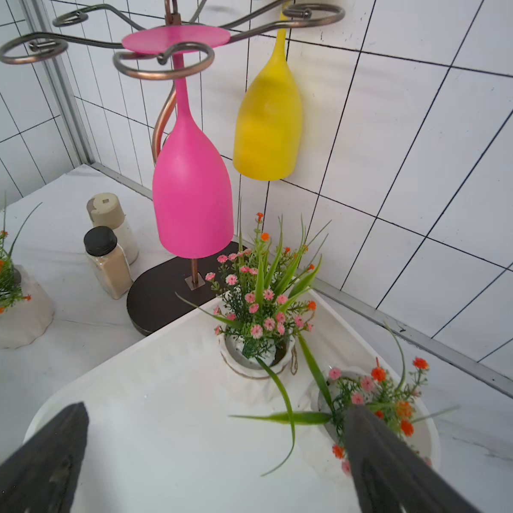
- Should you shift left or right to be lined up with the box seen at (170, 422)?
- left
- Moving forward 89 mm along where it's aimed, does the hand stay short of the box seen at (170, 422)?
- yes
